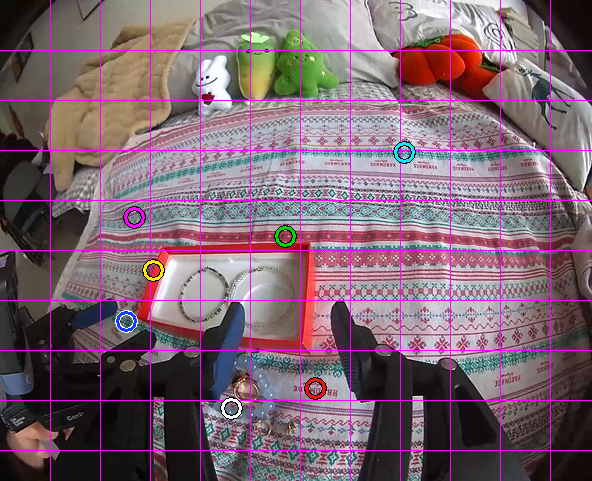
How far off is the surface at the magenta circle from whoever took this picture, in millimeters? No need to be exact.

Roughly 376 mm from the viewpoint.

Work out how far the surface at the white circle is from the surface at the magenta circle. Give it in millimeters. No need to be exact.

Around 390 mm, point to point.

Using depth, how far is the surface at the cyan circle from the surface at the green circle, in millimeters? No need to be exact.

Around 238 mm.

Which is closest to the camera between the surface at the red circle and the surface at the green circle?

That would be the surface at the red circle.

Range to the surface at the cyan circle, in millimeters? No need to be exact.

Somewhere near 310 mm.

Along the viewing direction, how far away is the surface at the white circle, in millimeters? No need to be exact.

Around 184 mm.

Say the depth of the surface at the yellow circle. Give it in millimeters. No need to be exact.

Somewhere near 231 mm.

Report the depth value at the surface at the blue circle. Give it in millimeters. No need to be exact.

Roughly 247 mm from the viewpoint.

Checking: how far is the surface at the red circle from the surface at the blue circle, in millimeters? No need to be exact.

261 mm

